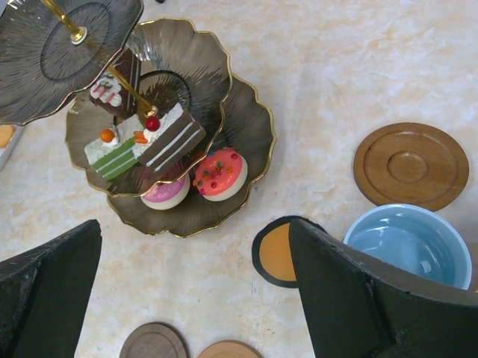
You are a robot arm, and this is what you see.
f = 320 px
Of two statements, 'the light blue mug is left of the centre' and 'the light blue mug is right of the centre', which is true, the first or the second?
the second
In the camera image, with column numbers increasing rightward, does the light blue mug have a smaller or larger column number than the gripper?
larger
